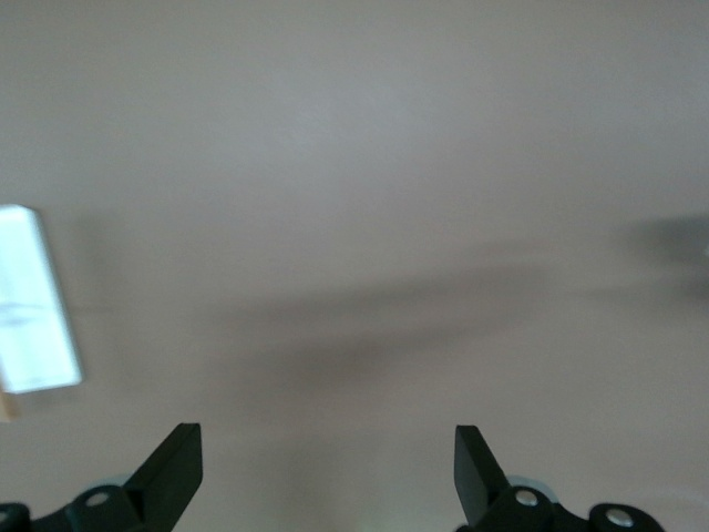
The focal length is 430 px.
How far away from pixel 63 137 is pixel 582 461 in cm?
82.6

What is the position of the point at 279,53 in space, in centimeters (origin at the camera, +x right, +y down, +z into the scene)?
(-9.3, -25.9, 51.0)

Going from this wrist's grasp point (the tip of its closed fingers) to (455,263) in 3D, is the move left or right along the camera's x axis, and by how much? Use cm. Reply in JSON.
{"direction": "right", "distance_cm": 13.9}

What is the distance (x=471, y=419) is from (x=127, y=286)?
1.644 ft

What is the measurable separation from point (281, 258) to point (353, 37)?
0.928 feet

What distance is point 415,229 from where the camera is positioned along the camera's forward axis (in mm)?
554

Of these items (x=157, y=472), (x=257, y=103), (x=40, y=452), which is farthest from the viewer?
(x=40, y=452)

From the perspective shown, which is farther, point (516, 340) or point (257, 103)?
point (516, 340)

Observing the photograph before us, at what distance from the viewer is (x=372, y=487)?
62.3cm

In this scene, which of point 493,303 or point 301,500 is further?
point 301,500

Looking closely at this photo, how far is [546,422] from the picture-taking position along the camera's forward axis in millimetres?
612

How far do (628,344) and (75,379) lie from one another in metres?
0.757

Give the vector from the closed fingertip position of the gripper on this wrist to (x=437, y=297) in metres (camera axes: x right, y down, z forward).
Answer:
(0.115, -0.027, 0.408)

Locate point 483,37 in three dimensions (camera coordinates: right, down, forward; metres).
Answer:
(0.151, -0.281, 0.513)

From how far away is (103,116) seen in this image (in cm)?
51.7

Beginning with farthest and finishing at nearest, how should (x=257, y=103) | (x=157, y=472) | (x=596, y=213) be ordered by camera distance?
(x=596, y=213) → (x=257, y=103) → (x=157, y=472)

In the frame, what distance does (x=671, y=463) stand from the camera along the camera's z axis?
24.86 inches

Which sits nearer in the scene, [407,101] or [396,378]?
[407,101]

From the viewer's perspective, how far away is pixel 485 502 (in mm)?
114

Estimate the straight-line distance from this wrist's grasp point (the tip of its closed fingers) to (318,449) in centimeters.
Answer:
48.6

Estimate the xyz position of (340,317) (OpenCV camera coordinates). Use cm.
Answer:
(-2.3, 6.2, 57.3)

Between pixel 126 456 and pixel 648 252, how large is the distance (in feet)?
2.532

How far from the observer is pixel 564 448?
62.0 cm

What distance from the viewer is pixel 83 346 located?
570mm

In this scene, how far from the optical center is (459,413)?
605 mm

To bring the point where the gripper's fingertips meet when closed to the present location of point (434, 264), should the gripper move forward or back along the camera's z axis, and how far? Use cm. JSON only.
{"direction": "forward", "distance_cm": 39.9}

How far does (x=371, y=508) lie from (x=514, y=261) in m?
0.413
